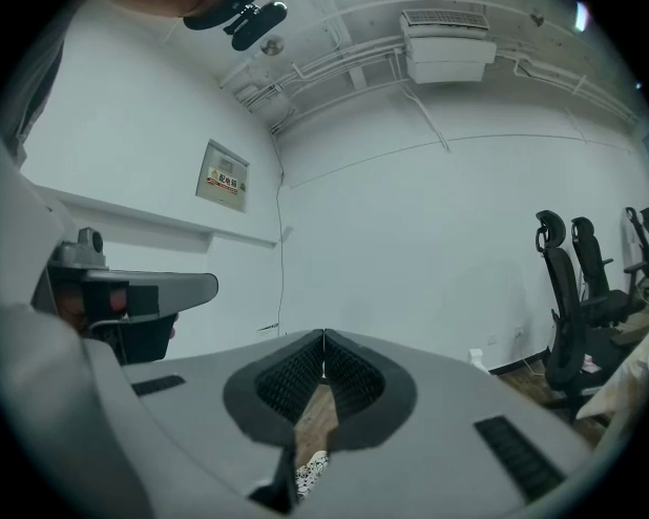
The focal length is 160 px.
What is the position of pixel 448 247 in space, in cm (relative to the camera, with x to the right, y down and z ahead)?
(86.3, -8.0, 93.4)

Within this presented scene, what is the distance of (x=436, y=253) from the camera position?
38.20 inches

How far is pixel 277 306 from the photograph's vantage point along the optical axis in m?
1.391

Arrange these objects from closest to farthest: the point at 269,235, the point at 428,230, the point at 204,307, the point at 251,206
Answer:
the point at 204,307
the point at 428,230
the point at 251,206
the point at 269,235

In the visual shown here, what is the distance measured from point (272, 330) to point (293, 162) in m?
1.691

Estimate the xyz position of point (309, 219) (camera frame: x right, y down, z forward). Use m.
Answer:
(-0.140, -0.371, 1.424)

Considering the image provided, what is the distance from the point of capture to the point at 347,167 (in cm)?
129.2

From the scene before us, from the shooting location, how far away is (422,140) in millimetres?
1012

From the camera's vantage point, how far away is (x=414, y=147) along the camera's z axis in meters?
1.044

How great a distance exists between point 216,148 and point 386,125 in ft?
4.831

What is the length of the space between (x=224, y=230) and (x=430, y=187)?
150.9cm

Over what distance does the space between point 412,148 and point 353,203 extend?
2.281 ft

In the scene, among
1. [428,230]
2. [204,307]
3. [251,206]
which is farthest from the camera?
[251,206]

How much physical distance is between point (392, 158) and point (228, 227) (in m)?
1.382

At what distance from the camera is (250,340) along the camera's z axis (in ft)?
3.482

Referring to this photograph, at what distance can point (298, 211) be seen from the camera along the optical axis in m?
1.478

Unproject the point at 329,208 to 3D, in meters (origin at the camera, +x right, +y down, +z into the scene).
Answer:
(0.041, -0.445, 1.345)

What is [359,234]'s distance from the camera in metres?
1.218

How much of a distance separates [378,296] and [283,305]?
852mm

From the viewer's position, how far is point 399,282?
107.1cm

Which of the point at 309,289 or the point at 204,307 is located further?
the point at 309,289

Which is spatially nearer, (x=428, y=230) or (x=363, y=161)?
(x=428, y=230)
